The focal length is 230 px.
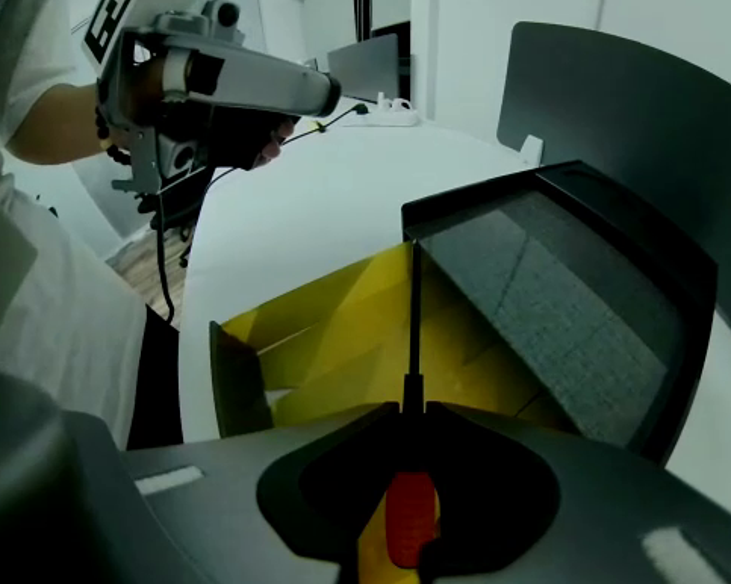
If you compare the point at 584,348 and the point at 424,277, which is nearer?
the point at 584,348

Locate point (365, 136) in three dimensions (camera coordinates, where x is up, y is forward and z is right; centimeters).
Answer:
(36.8, 48.7, -1.2)

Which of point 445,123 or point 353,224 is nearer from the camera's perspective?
point 353,224

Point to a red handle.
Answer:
(412, 513)

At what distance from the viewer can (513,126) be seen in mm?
312

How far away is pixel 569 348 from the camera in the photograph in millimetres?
87

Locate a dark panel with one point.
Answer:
(684, 106)

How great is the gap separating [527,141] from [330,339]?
1.485 ft

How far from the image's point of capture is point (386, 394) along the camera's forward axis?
0.495ft

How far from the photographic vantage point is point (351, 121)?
22.15 inches

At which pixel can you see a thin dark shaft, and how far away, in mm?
[415, 327], 119 mm

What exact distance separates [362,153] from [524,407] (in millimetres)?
477

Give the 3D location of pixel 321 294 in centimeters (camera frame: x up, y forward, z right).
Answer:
(-0.2, 17.3, -3.3)

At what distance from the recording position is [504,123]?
1.071ft

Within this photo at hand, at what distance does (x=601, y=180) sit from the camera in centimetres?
14.8

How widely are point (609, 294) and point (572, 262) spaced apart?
3.4 cm

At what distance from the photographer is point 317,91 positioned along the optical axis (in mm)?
92

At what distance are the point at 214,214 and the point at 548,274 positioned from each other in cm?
46.6

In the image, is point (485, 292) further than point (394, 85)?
No

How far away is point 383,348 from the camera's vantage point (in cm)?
17.1
